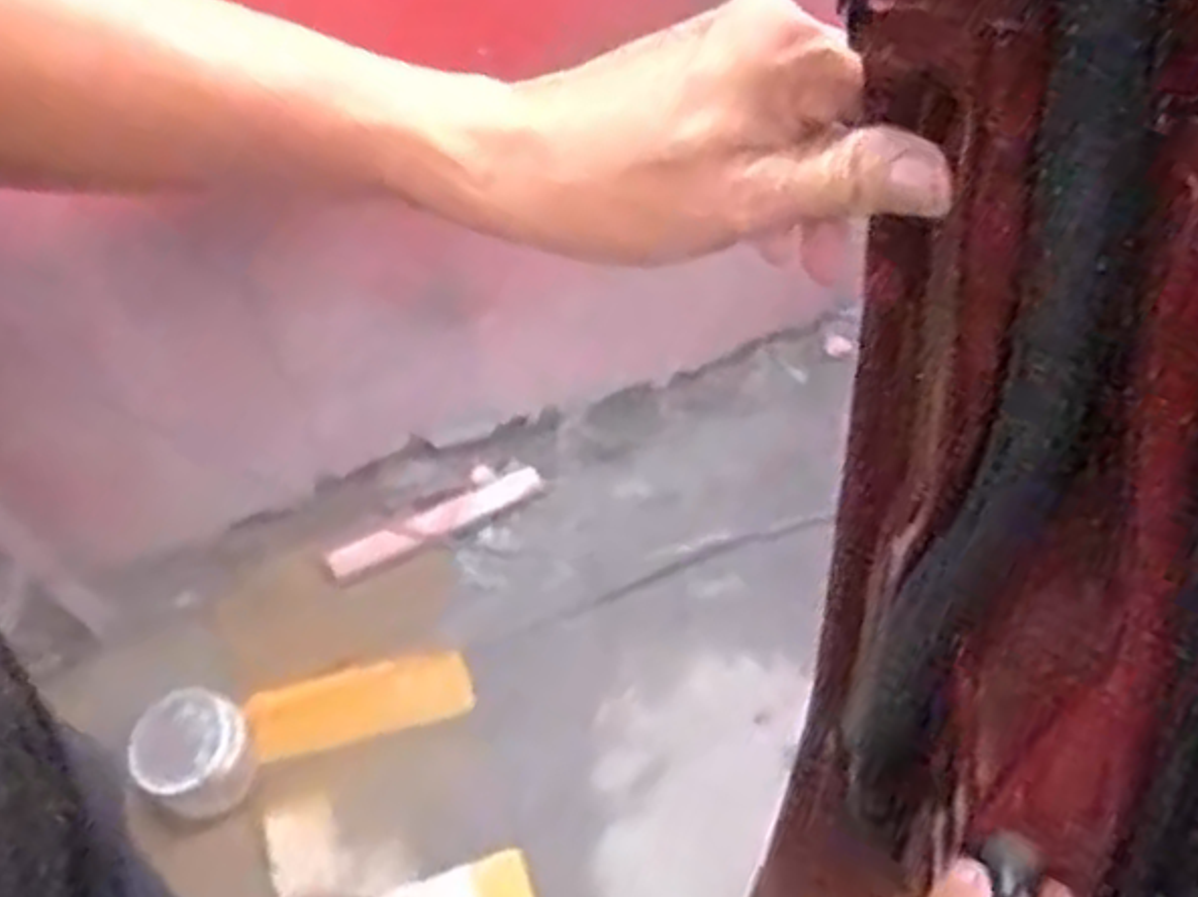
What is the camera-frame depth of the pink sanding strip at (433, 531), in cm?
156.7
